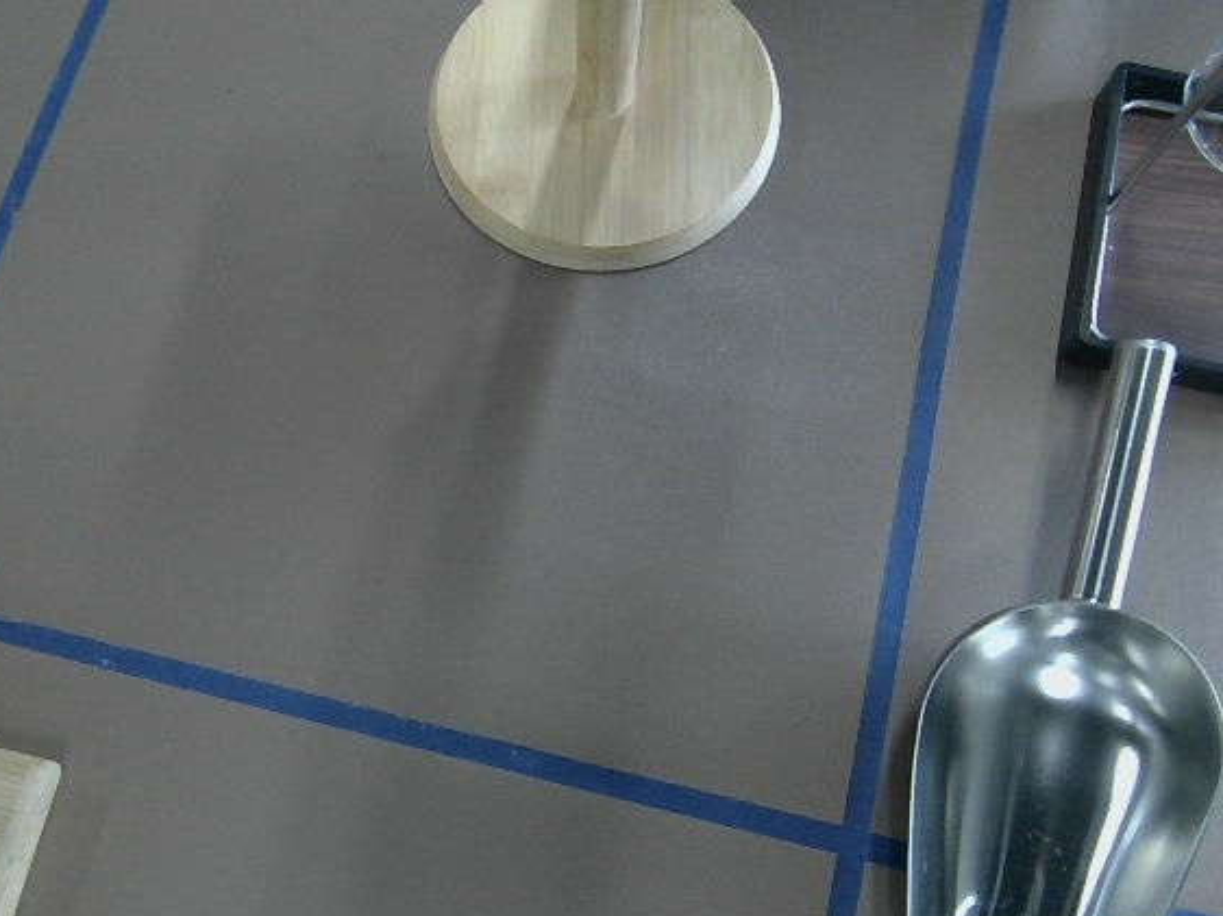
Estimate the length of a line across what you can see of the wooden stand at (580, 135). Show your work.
Physical size ≈ 14.6 cm
Edges: (431, 135), (775, 135)
Size in pixels = 775 - 431 = 344 px
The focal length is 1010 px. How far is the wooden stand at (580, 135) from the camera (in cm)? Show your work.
Depth = focal length × physical size / size in pixels = 1010 × 14.6 / 344 = 42.9 cm
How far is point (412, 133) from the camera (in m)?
0.445
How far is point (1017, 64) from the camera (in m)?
0.440
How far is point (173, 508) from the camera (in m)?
0.406
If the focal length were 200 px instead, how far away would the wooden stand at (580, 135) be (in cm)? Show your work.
Depth = focal length × physical size / size in pixels = 200 × 14.6 / 344 = 8.5 cm
